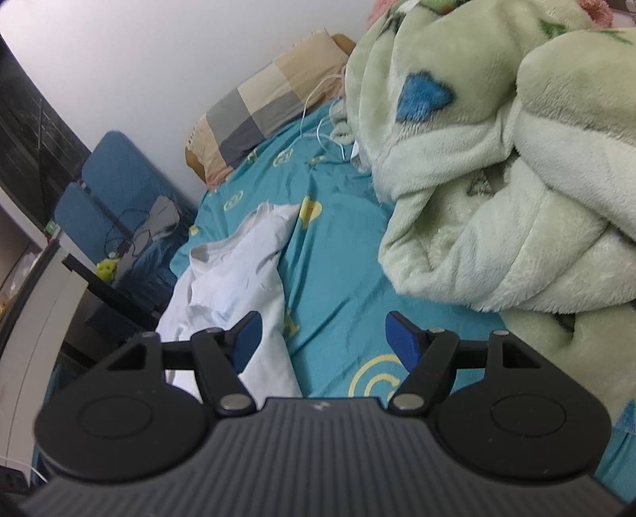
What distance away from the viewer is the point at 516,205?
155 mm

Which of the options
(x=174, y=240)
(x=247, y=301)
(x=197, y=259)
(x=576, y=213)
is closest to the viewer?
(x=576, y=213)

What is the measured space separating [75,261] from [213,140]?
666 millimetres

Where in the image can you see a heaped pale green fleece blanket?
(497, 179)

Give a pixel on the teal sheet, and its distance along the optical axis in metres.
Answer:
[338,255], 0.427 metres

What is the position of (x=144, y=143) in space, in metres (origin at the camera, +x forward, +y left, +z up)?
(1.174, 0.861, 0.501)

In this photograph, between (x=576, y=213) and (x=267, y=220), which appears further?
(x=267, y=220)

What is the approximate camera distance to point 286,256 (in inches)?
18.68

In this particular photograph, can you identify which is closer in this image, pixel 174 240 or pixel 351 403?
pixel 351 403

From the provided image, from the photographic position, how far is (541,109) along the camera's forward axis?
0.131 m

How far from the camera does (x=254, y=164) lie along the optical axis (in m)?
0.899

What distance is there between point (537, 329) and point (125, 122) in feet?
5.171

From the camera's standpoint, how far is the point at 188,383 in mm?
407

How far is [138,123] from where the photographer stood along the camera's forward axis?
110.9 cm

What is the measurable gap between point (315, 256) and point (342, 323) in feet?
0.449

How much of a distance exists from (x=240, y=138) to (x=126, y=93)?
2.327ft

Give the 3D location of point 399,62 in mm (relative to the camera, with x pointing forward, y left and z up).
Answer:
(220, -68, 165)

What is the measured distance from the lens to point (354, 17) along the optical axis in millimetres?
963

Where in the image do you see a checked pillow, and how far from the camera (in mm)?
(270,103), 923 mm

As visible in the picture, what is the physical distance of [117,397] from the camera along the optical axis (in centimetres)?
4.6
